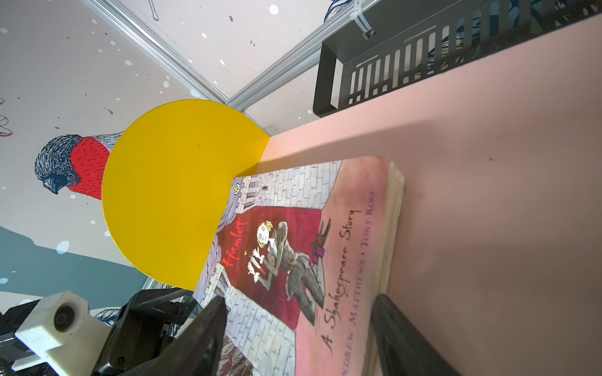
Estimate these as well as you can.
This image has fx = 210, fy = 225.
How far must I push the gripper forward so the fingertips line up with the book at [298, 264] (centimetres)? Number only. 4
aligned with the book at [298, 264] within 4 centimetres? Yes.
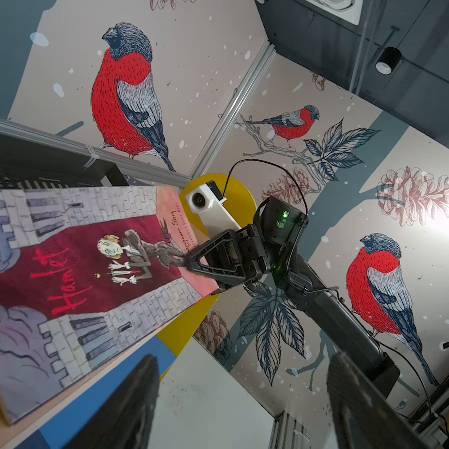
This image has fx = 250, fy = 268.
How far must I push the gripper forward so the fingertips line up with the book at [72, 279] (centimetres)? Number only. 9
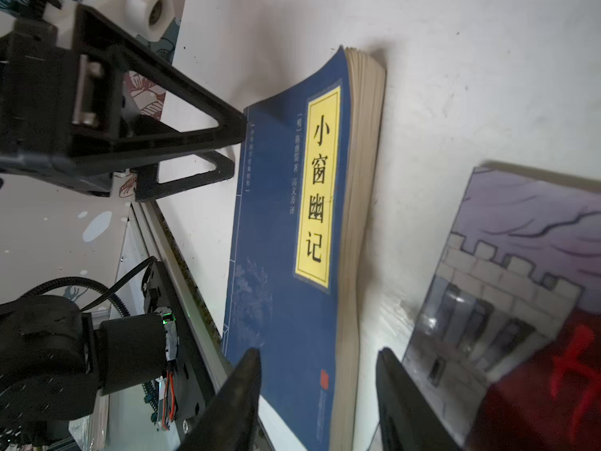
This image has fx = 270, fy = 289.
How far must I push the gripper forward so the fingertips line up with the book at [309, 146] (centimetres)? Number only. 9
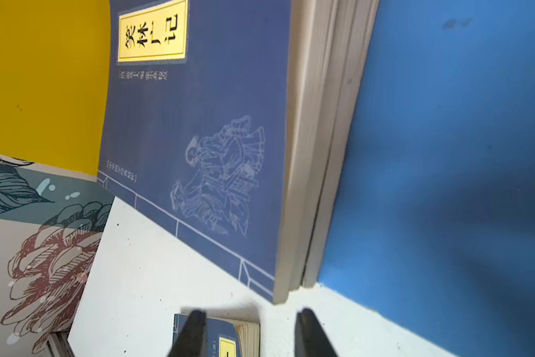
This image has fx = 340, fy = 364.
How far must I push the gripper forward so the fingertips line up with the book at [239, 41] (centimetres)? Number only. 8
